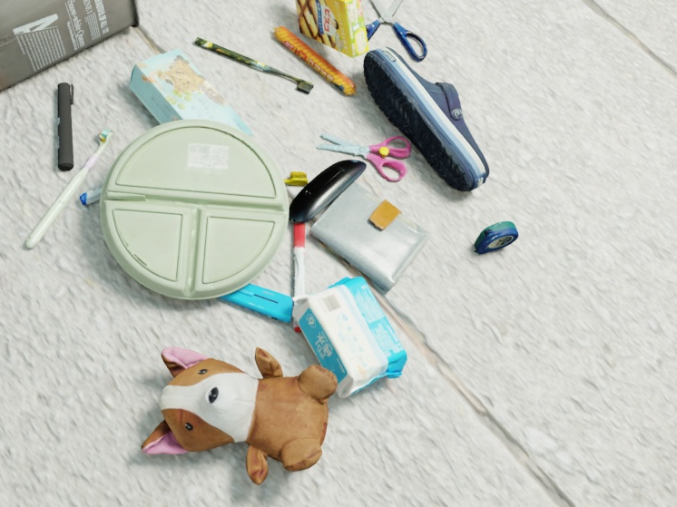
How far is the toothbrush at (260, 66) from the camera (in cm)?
120.8
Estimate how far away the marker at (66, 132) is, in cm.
110.0
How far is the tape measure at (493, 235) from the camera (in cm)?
111.0
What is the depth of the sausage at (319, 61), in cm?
122.6
